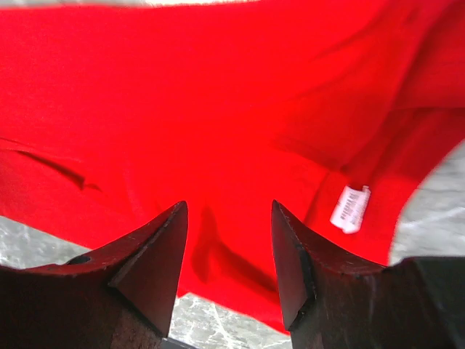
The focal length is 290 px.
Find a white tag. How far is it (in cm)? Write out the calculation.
Position in the image: (347, 214)
Opposite edges: (338, 204), (363, 212)
Apparent size = √((363 - 338)² + (212 - 204)²) = 26 px
Actual size ≈ 1.6 cm
Distance from the camera = focal length · actual size / apparent size = 290 · 1.6 / 26 = 17.8 cm
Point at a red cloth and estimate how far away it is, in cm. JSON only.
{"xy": [229, 108], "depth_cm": 17.3}
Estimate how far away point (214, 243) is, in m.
0.23
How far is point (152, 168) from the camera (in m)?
0.22
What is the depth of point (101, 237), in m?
0.29
